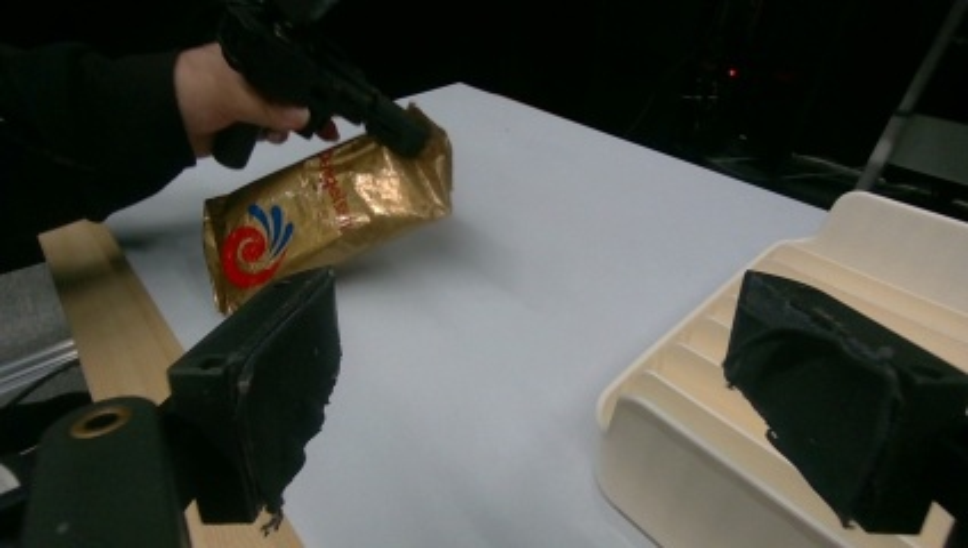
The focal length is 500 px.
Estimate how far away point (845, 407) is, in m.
0.07
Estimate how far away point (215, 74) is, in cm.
30.4
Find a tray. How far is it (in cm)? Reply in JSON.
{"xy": [697, 478], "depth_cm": 17.0}
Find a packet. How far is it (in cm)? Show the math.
Location: (313, 213)
Edge pixels: (205, 259), (450, 151)
Size in the image = sqrt((450 - 205)**2 + (259 - 151)**2) = 268 px
Real size ~ 19.0 cm
Depth = focal length * real size / size in the image = 500 * 19.0 / 268 = 35.4 cm
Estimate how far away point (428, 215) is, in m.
0.35
